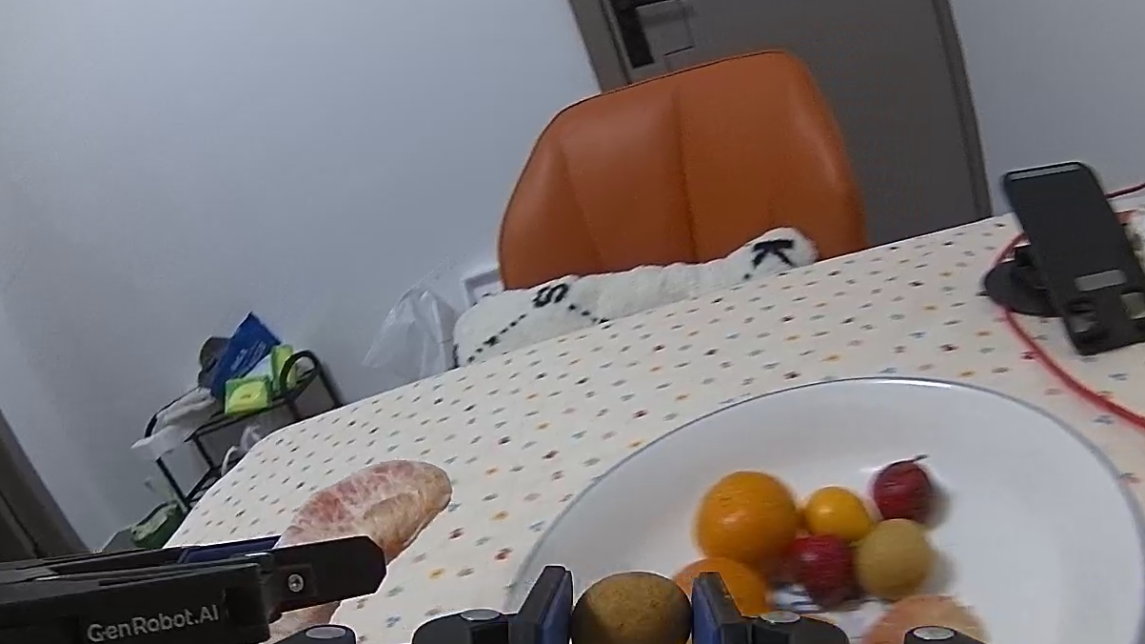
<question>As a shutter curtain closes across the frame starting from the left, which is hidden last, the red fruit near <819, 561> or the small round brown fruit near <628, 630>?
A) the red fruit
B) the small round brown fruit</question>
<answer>A)</answer>
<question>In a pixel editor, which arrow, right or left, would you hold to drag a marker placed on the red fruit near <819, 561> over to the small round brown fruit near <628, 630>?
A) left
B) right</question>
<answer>A)</answer>
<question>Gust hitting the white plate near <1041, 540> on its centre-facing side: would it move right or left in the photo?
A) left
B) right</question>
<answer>B)</answer>
